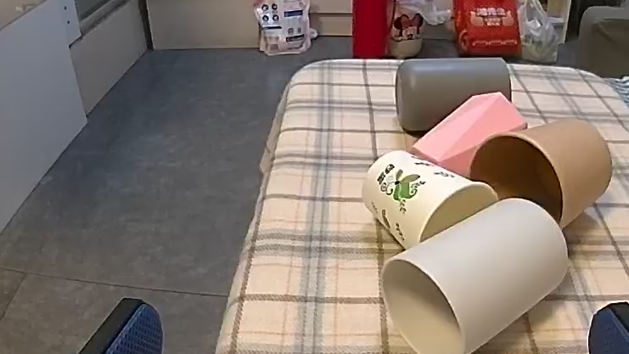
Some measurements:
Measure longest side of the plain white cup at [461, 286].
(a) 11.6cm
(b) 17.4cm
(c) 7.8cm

a

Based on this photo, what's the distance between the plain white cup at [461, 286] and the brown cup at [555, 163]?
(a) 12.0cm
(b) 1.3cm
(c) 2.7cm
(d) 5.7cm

a

